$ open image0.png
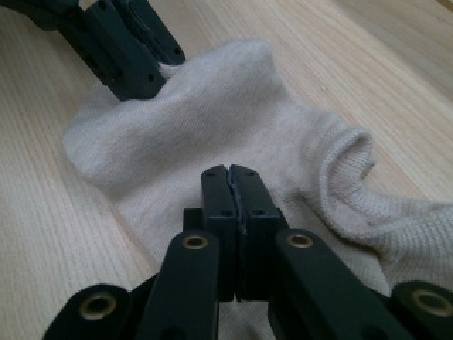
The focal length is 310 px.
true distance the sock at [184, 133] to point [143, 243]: 0.04 meters
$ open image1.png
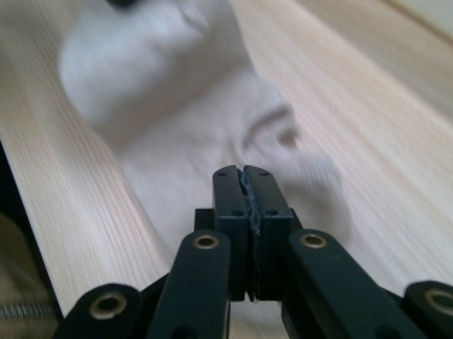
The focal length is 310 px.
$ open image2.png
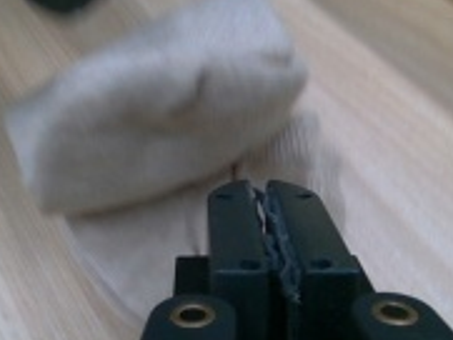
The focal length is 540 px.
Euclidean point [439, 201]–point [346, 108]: 0.04 meters
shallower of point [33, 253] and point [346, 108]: point [33, 253]
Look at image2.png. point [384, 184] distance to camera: 0.17 meters
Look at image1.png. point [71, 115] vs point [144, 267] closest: point [144, 267]
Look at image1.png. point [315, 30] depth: 0.19 meters
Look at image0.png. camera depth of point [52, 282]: 0.10 meters
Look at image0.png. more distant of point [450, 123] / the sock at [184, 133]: point [450, 123]
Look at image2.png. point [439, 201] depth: 0.16 meters
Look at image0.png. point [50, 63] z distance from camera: 0.14 meters
